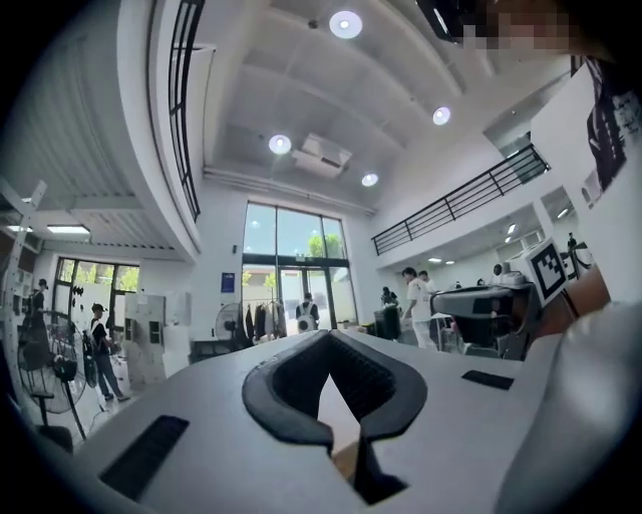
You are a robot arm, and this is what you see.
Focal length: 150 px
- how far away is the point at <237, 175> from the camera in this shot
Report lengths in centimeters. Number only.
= 278
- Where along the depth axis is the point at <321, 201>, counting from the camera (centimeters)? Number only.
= 421
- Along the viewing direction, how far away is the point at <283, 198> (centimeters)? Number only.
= 373
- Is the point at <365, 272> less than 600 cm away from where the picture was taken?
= yep
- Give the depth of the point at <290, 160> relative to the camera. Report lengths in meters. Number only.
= 3.27
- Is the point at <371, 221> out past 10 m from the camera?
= nope
